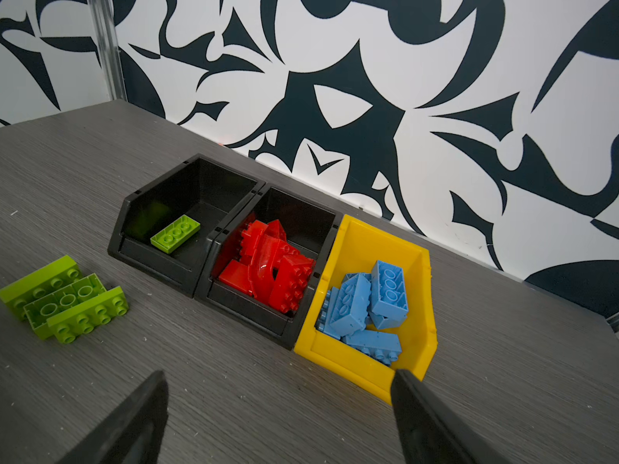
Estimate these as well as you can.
**Question:** How long does the yellow bin at pixel (x=353, y=369) measure from end to end (mm)?
**Answer:** 178 mm

**Question:** How much is the width of the yellow bin at pixel (x=353, y=369) (mm)?
**Answer:** 121 mm

**Question:** Give me the range from the camera to the end black bin at pixel (x=120, y=237). Give it in mm.
**Answer:** 308 mm

**Question:** Who's farther from the camera here, the blue bricks at pixel (x=365, y=305) or the single green brick at pixel (x=174, y=232)?
**Answer:** the single green brick

